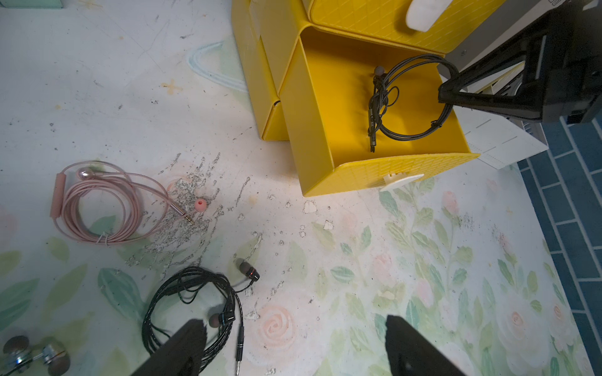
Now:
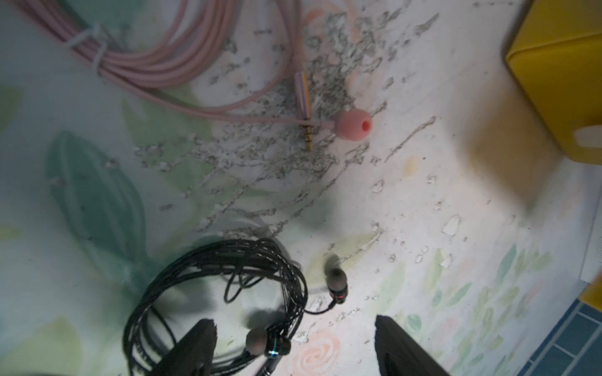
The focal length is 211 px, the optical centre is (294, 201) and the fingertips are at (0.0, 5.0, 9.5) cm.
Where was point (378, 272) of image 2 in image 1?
[278, 254]
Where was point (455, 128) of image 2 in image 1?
[264, 173]
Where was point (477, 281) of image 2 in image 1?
[373, 222]
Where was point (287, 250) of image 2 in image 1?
[210, 269]
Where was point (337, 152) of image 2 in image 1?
[208, 217]
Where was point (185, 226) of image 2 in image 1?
[154, 281]
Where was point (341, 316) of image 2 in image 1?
[273, 291]
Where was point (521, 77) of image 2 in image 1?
[281, 138]
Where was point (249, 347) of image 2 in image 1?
[212, 326]
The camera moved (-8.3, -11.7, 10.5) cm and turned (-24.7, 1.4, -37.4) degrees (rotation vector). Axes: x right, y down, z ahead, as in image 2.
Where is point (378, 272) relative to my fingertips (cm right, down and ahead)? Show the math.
Match in image 1: (278, 254)
Lens distortion: small
Without the rotation = (278, 254) rotated by (24.7, -1.4, 37.4) degrees = (273, 145)
Parallax in y = 145 − 272 = -127 px
Pixels from centre = 145 − 201 = -56 px
Depth = (focal length × move down − pixels from centre × move ahead) ÷ parallax = (211 × (-11.7) − (-56) × 10.5) ÷ (-127) = (-2468.7 − (-588)) ÷ (-127) = -1880.7 ÷ (-127) = 14.8 cm
Right of the camera ≈ 6.0 cm
Down from the camera ≈ 4.7 cm
From the fingertips = (right, down, depth) − fingertips = (6.0, 4.7, 14.8) − (0.0, 5.0, 9.5) = (6.0, -0.3, 5.3) cm
Between the fingers? no
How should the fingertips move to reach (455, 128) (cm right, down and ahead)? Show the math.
Match in image 1: (264, 173)
Lens distortion: small
Without the rotation = (264, 173) rotated by (24.7, -1.4, 37.4) degrees = (313, 57)
Parallax in x = 313 − 455 = -142 px
Pixels from centre = 313 − 294 = 19 px
Depth = (focal length × move right − pixels from centre × move ahead) ÷ parallax = (211 × (-8.3) − 19 × 10.5) ÷ (-142) = (-1751.3 − 199.5) ÷ (-142) = -1950.8 ÷ (-142) = 13.7 cm
Right of the camera ≈ 10.5 cm
Down from the camera ≈ -4.5 cm
From the fingertips = (right, down, depth) − fingertips = (10.5, -4.5, 13.7) − (0.0, 5.0, 9.5) = (10.5, -9.5, 4.2) cm
Between the fingers? no
